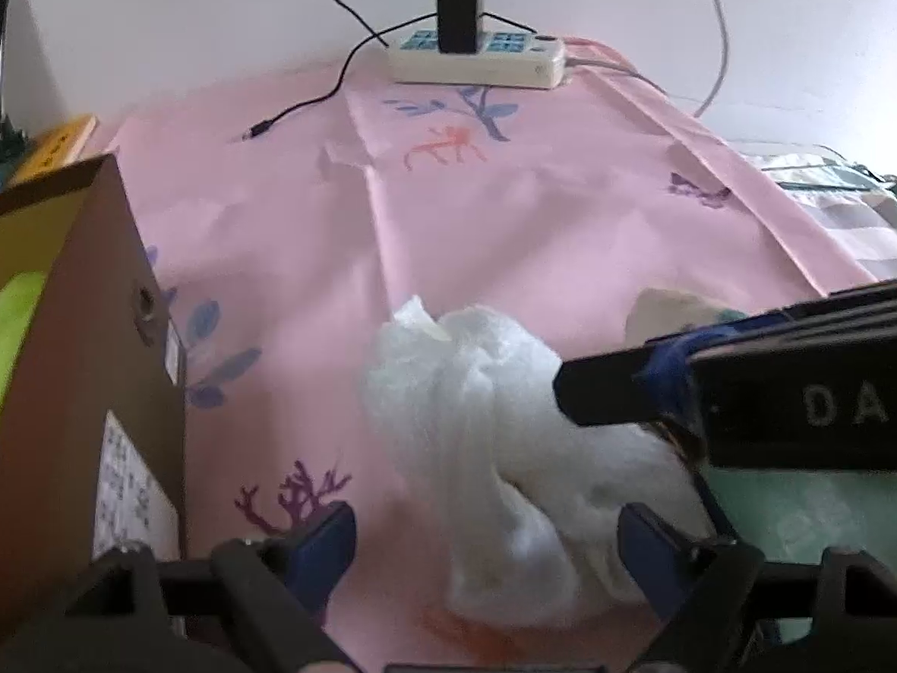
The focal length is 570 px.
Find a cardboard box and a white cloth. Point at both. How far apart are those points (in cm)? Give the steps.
Cardboard box: at (92, 409), depth: about 12.9 cm
White cloth: at (535, 560), depth: about 14.3 cm
Gap across the image: about 13.0 cm
Depth gap = 14.3 - 12.9 = 1.4 cm
Total distance = sqrt(gap across the image^2 + depth gap^2) = sqrt(13.0^2 + 1.4^2) = 13.1 cm
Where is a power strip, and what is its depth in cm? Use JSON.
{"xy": [514, 59], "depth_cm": 46.1}
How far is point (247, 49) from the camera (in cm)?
47.6
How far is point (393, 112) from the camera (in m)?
0.43
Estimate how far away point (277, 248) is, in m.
0.30
